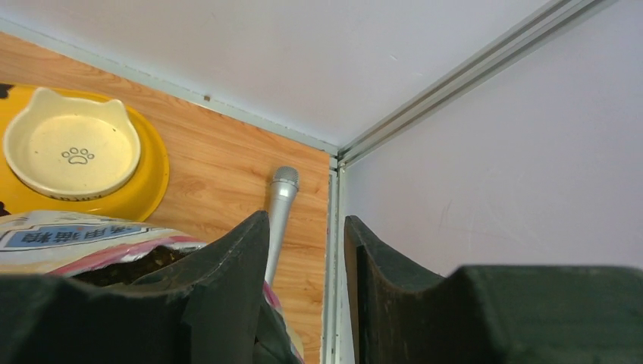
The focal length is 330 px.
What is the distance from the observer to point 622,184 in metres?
0.303

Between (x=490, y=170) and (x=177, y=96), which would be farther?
(x=177, y=96)

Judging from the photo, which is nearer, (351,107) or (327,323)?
(327,323)

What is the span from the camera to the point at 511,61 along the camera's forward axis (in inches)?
16.97

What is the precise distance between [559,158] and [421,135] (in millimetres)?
218

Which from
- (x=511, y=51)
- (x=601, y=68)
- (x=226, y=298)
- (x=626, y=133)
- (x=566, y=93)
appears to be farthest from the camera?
(x=511, y=51)

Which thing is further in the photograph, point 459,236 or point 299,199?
point 299,199

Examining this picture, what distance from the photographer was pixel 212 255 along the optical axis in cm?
9.6

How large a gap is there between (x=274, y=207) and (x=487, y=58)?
37.7 centimetres

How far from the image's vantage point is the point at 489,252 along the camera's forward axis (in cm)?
39.5

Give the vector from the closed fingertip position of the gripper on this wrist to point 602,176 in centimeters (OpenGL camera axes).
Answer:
(28.6, 2.2, -16.8)

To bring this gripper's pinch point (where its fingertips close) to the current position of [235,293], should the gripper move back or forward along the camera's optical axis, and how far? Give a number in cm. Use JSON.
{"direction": "back", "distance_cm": 5.7}

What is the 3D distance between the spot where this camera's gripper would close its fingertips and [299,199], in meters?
0.439

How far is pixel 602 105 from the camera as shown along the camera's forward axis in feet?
1.093

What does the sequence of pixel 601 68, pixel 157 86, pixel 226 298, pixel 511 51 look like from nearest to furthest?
1. pixel 226 298
2. pixel 601 68
3. pixel 511 51
4. pixel 157 86

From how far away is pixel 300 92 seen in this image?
555 millimetres

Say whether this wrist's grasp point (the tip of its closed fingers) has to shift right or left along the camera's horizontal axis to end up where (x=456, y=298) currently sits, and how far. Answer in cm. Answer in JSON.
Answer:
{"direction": "right", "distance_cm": 2.1}

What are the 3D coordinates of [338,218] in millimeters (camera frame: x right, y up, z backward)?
(40, -74, -641)

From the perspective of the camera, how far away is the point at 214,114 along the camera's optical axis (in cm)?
55.2

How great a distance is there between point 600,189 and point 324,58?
1.213ft

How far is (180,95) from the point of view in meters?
0.549

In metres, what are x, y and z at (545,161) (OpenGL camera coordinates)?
(0.258, 0.021, -0.366)

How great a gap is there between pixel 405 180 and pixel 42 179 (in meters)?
0.496

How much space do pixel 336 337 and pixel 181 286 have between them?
53.2 centimetres

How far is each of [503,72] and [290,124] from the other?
1.201 ft

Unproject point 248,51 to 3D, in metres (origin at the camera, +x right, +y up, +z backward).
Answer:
(-0.103, 0.190, -0.478)

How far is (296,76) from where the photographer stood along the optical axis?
52.0 cm
